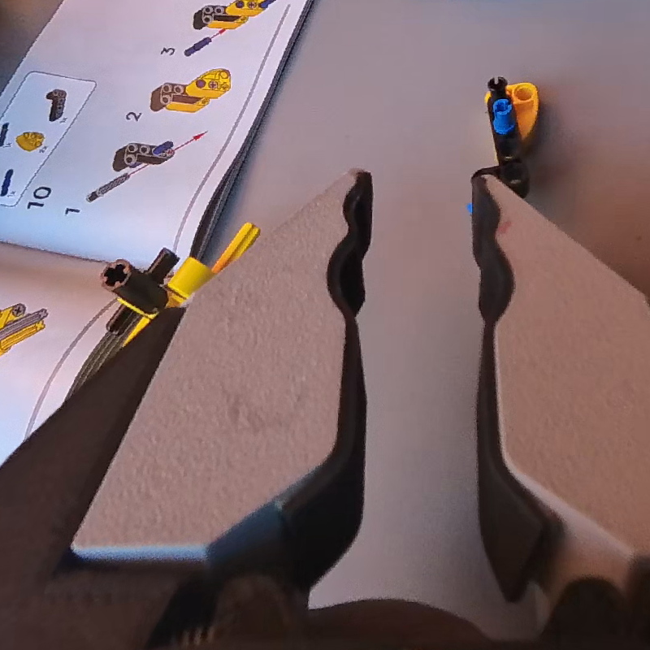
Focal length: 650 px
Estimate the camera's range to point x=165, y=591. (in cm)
around 6.7 cm

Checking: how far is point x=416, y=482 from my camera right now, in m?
around 0.164 m

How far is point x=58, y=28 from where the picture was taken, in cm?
around 25.8 cm

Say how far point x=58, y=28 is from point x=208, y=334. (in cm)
around 21.8 cm

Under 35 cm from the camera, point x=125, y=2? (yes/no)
yes

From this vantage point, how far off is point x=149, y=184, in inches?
around 8.4 in

